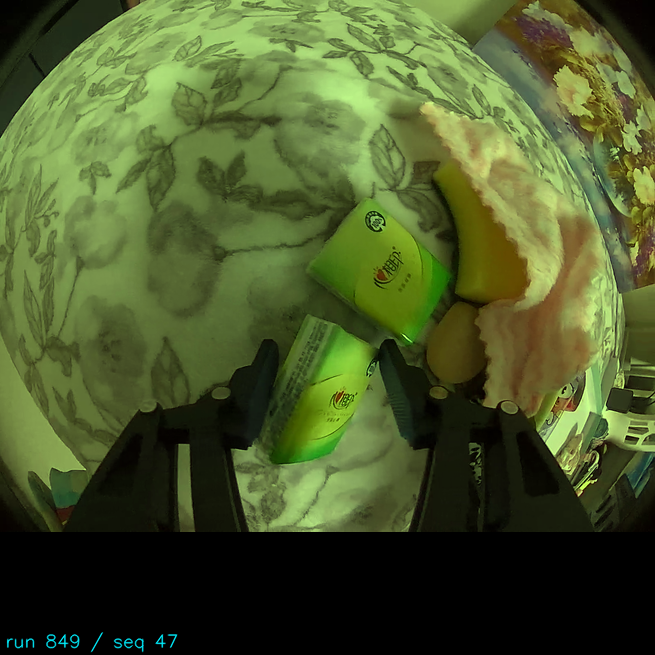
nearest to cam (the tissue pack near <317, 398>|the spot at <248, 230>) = The tissue pack near <317, 398>
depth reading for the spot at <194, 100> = 4.9 inches
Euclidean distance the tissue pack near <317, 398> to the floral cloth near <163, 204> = 5.1 inches
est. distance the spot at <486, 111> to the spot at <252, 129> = 9.6 inches
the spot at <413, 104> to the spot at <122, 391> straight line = 11.1 inches
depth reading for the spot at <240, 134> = 5.1 inches
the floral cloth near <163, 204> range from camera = 4.7 inches
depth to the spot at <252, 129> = 5.2 inches
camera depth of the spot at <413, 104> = 5.9 inches
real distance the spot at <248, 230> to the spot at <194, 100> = 4.5 inches
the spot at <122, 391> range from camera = 4.1 inches
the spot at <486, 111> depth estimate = 7.3 inches
